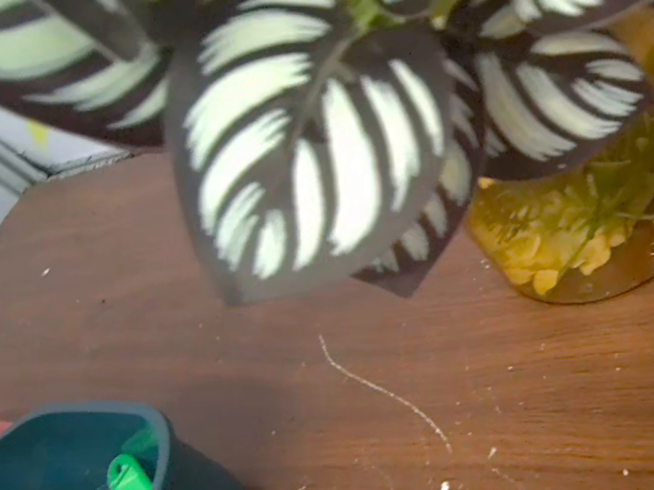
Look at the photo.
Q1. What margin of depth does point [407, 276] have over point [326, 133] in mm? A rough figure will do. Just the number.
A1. 33

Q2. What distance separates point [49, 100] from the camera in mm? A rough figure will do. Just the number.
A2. 154

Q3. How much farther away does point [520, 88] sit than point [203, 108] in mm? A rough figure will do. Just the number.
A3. 21

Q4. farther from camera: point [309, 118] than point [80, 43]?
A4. no

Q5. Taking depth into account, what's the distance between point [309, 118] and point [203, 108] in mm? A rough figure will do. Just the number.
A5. 20

